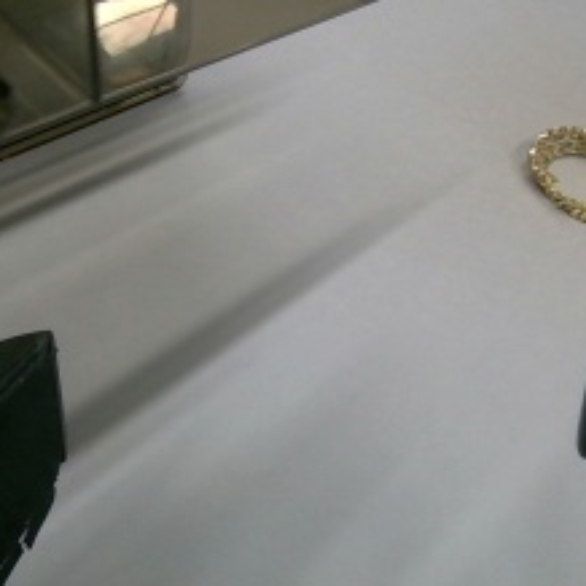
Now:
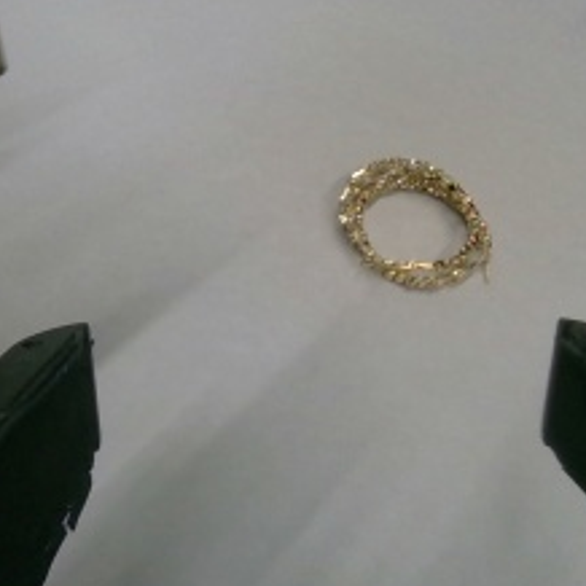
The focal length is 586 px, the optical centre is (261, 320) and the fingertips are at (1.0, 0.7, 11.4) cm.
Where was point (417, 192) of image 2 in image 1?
out of view
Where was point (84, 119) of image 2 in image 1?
[319, 83]
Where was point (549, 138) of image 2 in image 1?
out of view
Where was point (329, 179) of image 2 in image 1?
[513, 141]
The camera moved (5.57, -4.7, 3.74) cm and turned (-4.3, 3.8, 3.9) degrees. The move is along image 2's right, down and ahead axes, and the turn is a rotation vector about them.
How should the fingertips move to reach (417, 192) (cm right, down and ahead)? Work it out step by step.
In image 1: out of view, so can't triangulate
Depth by eye ~ 19.2 cm
Right of the camera = (x - centre x) * depth / focal length = (417 - 261) * 19.2 / 586 = 5.1 cm
Down from the camera = (y - centre y) * depth / focal length = (192 - 320) * 19.2 / 586 = -4.2 cm
From the fingertips = (right, down, depth) - fingertips = (5.1, -4.2, 19.2) - (1.0, 0.7, 11.4) = (4.1, -4.9, 7.8) cm
Between the fingers? no
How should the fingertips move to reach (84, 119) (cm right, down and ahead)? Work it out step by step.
In image 1: (319, 83)
Lens distortion: small
With the camera's turn undone = (319, 83) rotated by (4.3, -3.8, -3.9) degrees = (263, 29)
Shift in x = 263 - 84 = 179 px
Pixels from centre = 263 - 261 = 2 px
Depth = (focal length * move right - pixels from centre * move ahead) / shift = (586 * 5.57 - 2 * 3.74) / 179 = (3264.02 - 7.48) / 179 = 3256.54 / 179 = 18.2 cm
Right of the camera = (x - centre x) * depth / focal length = (84 - 261) * 18.2 / 586 = -5.5 cm
Down from the camera = (y - centre y) * depth / focal length = (119 - 320) * 18.2 / 586 = -6.2 cm
From the fingertips = (right, down, depth) - fingertips = (-5.5, -6.2, 18.2) - (1.0, 0.7, 11.4) = (-6.5, -6.9, 6.8) cm
Between the fingers? no
